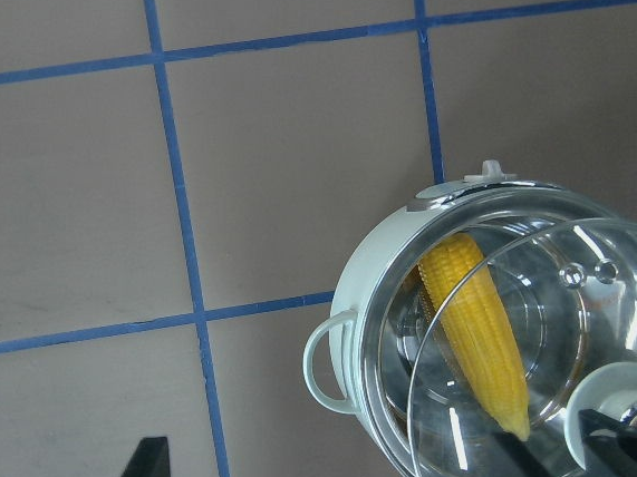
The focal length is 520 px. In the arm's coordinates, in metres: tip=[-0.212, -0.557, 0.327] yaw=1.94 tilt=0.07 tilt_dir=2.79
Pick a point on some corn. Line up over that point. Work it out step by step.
Corn: at (474, 320)
Going straight down, the gripper lands at: (279, 305)
Gap right in the image: about 0.146 m
Gap up in the image: about -0.002 m
Image right, in the arm's axes = (cos(yaw), sin(yaw)) = (cos(1.94), sin(1.94)) = (-0.361, 0.933)
Image up, in the arm's axes = (-sin(yaw), cos(yaw)) = (-0.933, -0.361)
Move = gap right * image right + gap up * image up = 0.146 * (-0.361, 0.933) + (-0.002) * (-0.933, -0.361) = (-0.051, 0.137) m
New position = tip + move = (-0.212, -0.557) + (-0.051, 0.137) = (-0.263, -0.420) m
Distance to move = sqrt((-0.051)^2 + 0.137^2) = 0.146 m
Already lined up (within 0.02 m)? 0.146 >= 0.02, so no
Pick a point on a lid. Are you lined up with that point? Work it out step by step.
Lid: at (563, 279)
Going straight down, the gripper lands at: (279, 305)
Gap right in the image: about 0.240 m
Gap up in the image: about 0.025 m
Image right, in the arm's axes = (cos(yaw), sin(yaw)) = (cos(1.94), sin(1.94)) = (-0.361, 0.933)
Image up, in the arm's axes = (-sin(yaw), cos(yaw)) = (-0.933, -0.361)
Move = gap right * image right + gap up * image up = 0.240 * (-0.361, 0.933) + 0.025 * (-0.933, -0.361) = (-0.110, 0.215) m
New position = tip + move = (-0.212, -0.557) + (-0.110, 0.215) = (-0.322, -0.342) m
Distance to move = sqrt((-0.110)^2 + 0.215^2) = 0.242 m
Lined up (within 0.02 m)? 0.242 >= 0.02, so no
